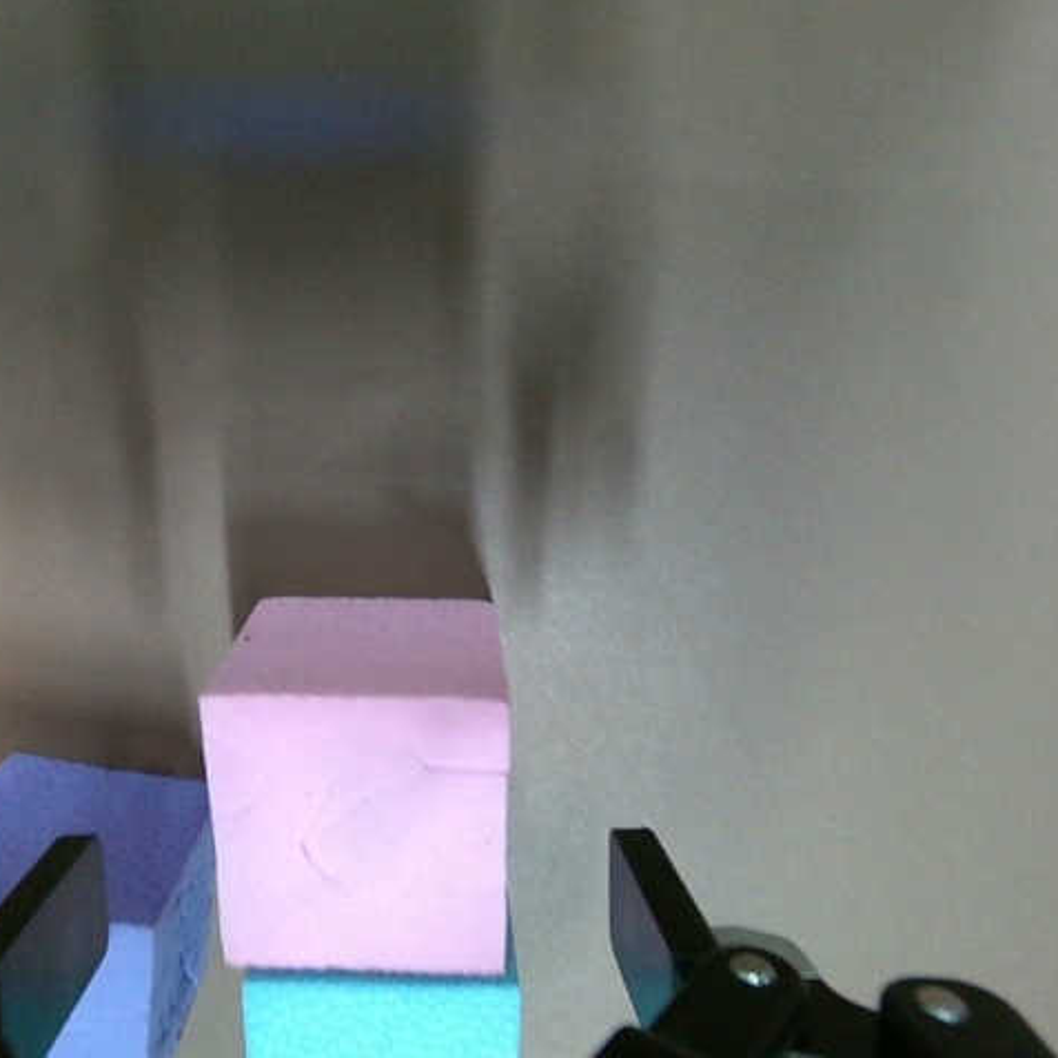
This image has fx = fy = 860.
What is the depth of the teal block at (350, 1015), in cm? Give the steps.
Physical size ≈ 5.6 cm
Edge pixels: (245, 1015), (520, 1015)
Size in pixels = 520 - 245 = 275 px
Distance from the camera = focal length · physical size / size in pixels = 860 · 5.6 / 275 = 17.5 cm
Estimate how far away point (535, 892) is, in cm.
24.2
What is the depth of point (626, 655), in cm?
22.3
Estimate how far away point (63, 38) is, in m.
0.189
